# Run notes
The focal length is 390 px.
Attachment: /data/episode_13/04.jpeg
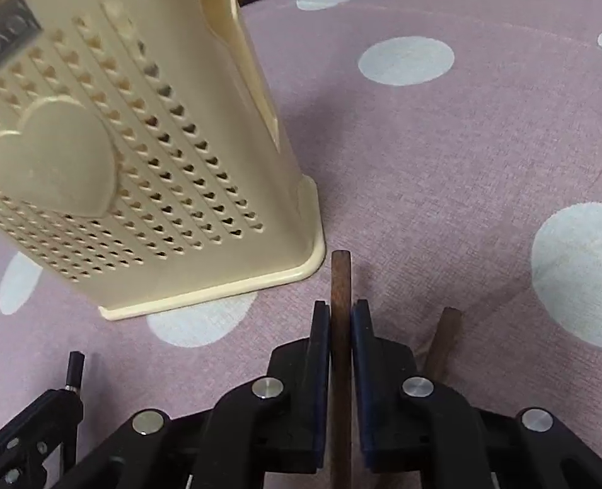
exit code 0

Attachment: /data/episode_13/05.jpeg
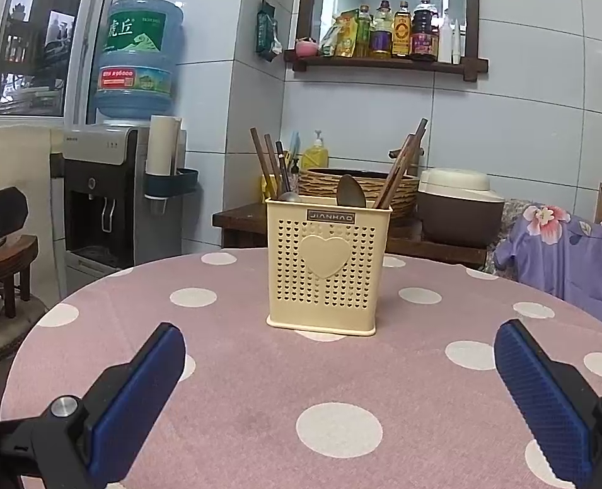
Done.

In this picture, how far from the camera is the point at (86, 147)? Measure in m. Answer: 1.006m.
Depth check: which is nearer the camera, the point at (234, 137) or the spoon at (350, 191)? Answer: The spoon at (350, 191).
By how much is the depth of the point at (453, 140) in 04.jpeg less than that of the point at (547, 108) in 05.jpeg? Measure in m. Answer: 0.946m.
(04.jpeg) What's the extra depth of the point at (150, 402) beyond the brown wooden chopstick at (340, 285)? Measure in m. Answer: 0.026m.
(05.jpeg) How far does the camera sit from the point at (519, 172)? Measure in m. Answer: 1.225m.
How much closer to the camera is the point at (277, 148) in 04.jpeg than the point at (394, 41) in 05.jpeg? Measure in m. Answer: 1.072m.
